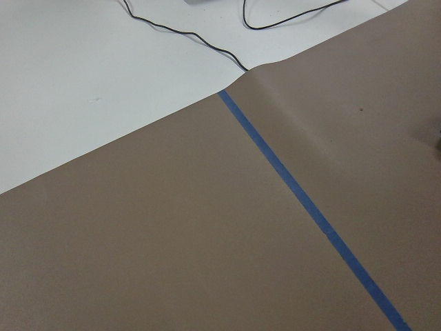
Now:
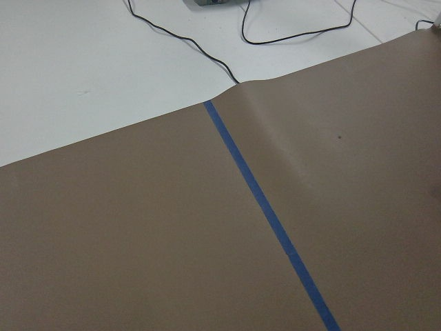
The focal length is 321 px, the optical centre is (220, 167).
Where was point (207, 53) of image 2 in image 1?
[211, 45]
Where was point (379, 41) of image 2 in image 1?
[385, 9]
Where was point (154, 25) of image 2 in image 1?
[154, 24]
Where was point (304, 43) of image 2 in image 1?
[309, 22]
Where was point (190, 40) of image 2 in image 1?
[193, 34]
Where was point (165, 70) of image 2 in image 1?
[172, 67]
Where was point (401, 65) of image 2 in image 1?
[414, 29]
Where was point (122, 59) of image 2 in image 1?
[128, 62]
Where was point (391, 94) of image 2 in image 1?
[408, 59]
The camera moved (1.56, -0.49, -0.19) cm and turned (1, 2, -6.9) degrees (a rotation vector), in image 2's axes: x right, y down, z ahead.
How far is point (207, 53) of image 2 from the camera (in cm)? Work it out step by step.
Match in image 1: (211, 45)
Lens distortion: small
Corrected for the turn = (211, 45) rotated by (-1, -2, 6.9) degrees = (214, 50)
Parallax in x = 214 - 207 = 7 px, too small to triangulate
Depth ~ 61.8 cm
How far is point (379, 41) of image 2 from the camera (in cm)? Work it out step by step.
Match in image 1: (385, 9)
Lens distortion: small
Corrected for the turn = (385, 9) rotated by (-1, -2, 6.9) degrees = (387, 38)
Parallax in x = 387 - 379 = 8 px, too small to triangulate
Depth ~ 63.2 cm
